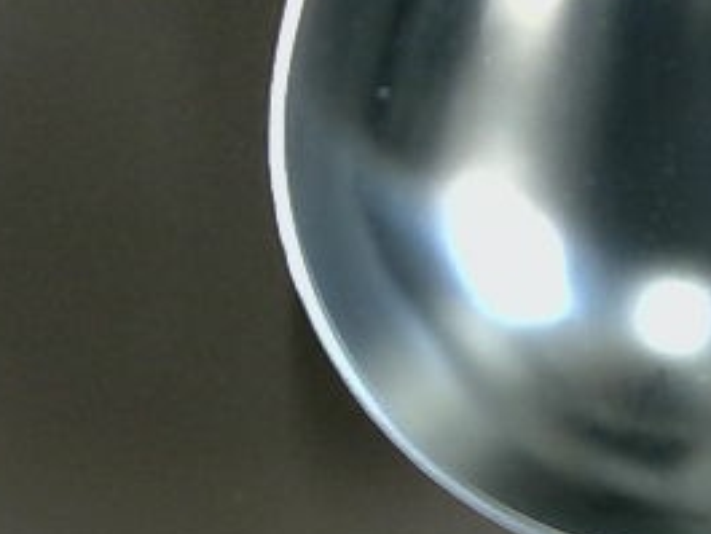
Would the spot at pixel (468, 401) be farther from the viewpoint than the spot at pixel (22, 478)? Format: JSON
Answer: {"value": false}
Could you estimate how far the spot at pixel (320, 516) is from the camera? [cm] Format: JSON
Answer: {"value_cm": 18.6}
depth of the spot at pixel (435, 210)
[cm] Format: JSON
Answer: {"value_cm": 15.6}
